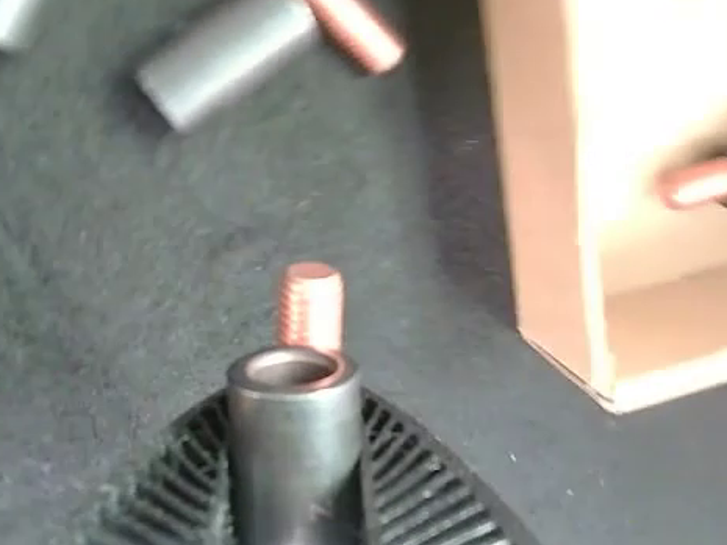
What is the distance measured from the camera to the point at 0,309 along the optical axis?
0.567ft

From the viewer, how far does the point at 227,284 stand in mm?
194

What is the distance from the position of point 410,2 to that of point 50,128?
0.100 m

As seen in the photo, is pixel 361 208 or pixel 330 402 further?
pixel 361 208

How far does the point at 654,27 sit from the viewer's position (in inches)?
8.53

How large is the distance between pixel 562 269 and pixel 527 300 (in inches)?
1.07

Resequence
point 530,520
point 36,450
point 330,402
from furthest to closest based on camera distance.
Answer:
point 530,520 → point 36,450 → point 330,402

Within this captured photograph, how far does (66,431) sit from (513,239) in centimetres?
13.9

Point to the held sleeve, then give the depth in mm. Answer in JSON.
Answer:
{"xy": [293, 500], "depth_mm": 99}

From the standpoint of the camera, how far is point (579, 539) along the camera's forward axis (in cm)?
26.0

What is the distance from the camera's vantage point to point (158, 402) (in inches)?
7.62

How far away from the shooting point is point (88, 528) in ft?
0.295

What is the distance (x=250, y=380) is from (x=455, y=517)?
34 mm

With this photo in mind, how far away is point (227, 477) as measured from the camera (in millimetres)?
106

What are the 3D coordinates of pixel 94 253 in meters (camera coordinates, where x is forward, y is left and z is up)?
(0.179, 0.069, 0.005)

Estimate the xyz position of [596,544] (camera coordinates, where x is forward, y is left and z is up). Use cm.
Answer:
(26.4, -8.5, -10.0)

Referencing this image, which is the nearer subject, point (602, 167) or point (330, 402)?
point (330, 402)

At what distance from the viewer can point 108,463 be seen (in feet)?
0.629
